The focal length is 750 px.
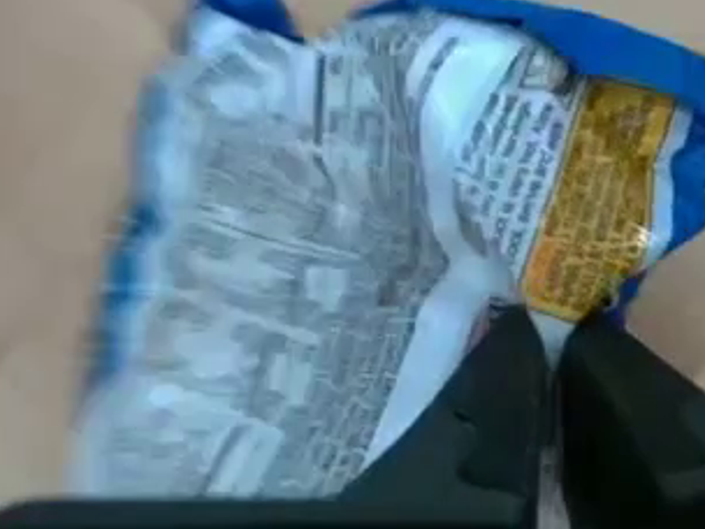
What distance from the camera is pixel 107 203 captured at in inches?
6.46

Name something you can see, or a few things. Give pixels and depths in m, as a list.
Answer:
- blue packet (404, 263): 0.124 m

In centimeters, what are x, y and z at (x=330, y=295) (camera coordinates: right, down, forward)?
(-0.3, 0.5, 13.3)

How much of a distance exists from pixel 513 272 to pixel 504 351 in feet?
0.07

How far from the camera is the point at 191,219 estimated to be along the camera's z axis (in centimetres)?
14.4

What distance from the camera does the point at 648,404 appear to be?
7.0 cm

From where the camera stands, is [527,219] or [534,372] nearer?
[534,372]

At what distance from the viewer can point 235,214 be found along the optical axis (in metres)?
0.14

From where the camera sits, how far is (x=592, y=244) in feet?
0.33

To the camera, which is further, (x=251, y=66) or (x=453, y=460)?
(x=251, y=66)

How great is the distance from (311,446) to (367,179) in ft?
0.15

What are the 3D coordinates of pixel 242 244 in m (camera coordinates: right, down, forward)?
(-0.019, -0.004, 0.140)

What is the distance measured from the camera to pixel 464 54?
11.2cm

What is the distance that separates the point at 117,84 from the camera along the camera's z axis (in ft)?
0.53

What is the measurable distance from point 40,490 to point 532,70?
13.3 centimetres

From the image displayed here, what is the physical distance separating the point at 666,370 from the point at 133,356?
0.337ft

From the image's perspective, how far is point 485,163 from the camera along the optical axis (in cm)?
10.8

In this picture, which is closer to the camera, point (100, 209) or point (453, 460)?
point (453, 460)
